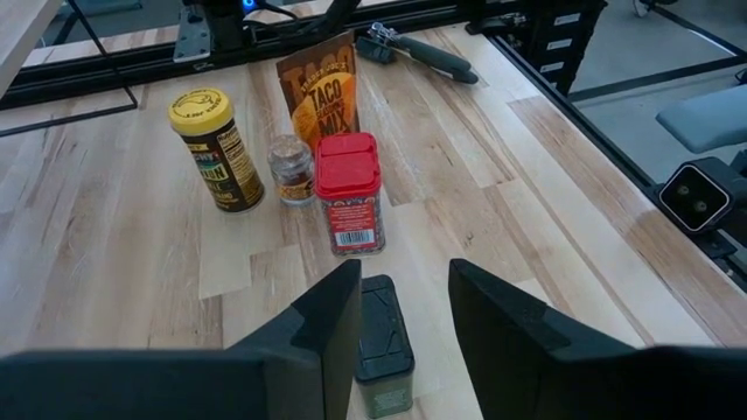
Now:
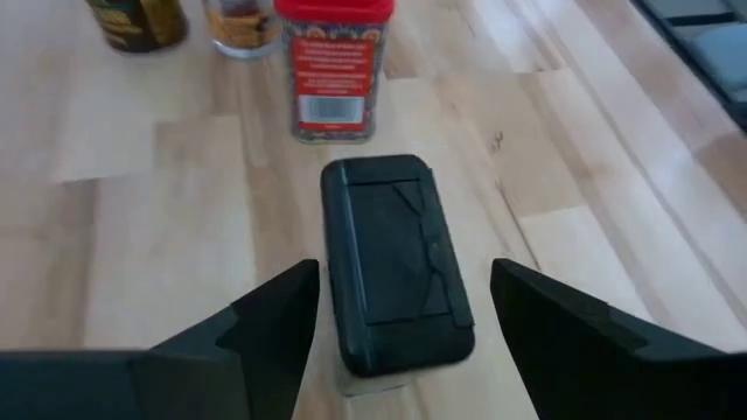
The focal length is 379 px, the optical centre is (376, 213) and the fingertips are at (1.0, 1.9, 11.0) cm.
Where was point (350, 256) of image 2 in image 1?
[356, 325]
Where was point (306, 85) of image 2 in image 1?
[338, 227]
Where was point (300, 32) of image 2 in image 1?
[330, 204]
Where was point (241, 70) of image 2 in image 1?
[297, 213]
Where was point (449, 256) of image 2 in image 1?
[401, 324]
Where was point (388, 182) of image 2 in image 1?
[371, 290]
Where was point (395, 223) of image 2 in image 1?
[377, 310]
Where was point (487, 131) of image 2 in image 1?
[461, 233]
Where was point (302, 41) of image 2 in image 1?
[332, 208]
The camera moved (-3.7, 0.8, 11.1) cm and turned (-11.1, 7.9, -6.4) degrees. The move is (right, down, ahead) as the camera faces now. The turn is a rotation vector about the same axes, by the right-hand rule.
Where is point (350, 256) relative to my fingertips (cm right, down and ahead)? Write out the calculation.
In image 1: (356, 325)
Lens distortion: small
Corrected for the turn = (356, 325) rotated by (11.1, -7.9, 6.4) degrees = (296, 244)
Parallax in x = 296 - 350 = -54 px
Pixels from centre = 296 - 376 = -80 px
Depth = (focal length * move right - pixels from centre * move ahead) / parallax = (379 * (-3.7) - (-80) * 11.1) / (-54) = (-1402.3 - (-888)) / (-54) = -514.3 / (-54) = 9.5 cm
Right of the camera = (x - centre x) * depth / focal length = (350 - 376) * 9.5 / 379 = -0.7 cm
Down from the camera = (y - centre y) * depth / focal length = (256 - 213) * 9.5 / 379 = 1.1 cm
Offset = (right, down, depth) - fingertips = (-0.7, 1.1, 9.5) - (1.0, 1.9, 11.0) = (-1.7, -0.8, -1.5) cm
Between the fingers? maybe
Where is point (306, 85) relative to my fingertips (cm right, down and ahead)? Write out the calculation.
In image 1: (338, 227)
Lens distortion: small
Corrected for the turn = (338, 227) rotated by (11.1, -7.9, 6.4) degrees = (286, 145)
Parallax in y = 145 - 85 = 60 px
Pixels from centre = 145 - 213 = -68 px
Depth = (focal length * move down - pixels from centre * move ahead) / parallax = (379 * 0.8 - (-68) * 11.1) / 60 = (303.2 - (-754.8)) / 60 = 1058 / 60 = 17.6 cm
Right of the camera = (x - centre x) * depth / focal length = (306 - 376) * 17.6 / 379 = -3.3 cm
Down from the camera = (y - centre y) * depth / focal length = (85 - 213) * 17.6 / 379 = -5.9 cm
Offset = (right, down, depth) - fingertips = (-3.3, -5.9, 17.6) - (1.0, 1.9, 11.0) = (-4.3, -7.8, 6.6) cm
Between the fingers? no
